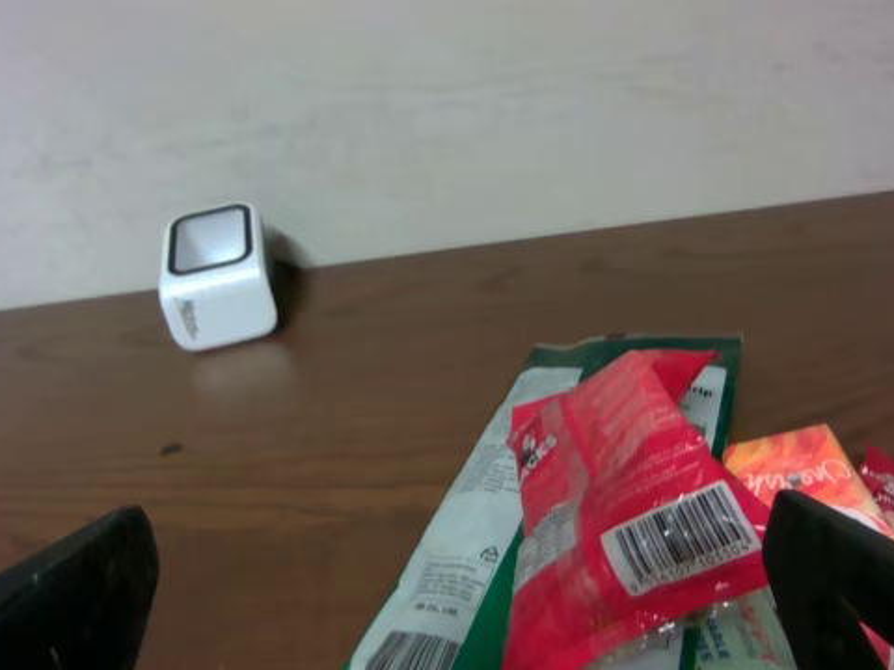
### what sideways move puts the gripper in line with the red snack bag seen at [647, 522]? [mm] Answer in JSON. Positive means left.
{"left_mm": -62}

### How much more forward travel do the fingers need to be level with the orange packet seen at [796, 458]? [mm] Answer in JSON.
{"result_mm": 150}

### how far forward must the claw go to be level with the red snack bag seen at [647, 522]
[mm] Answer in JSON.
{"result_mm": 76}

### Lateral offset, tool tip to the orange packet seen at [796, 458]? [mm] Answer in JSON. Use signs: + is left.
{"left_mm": -154}

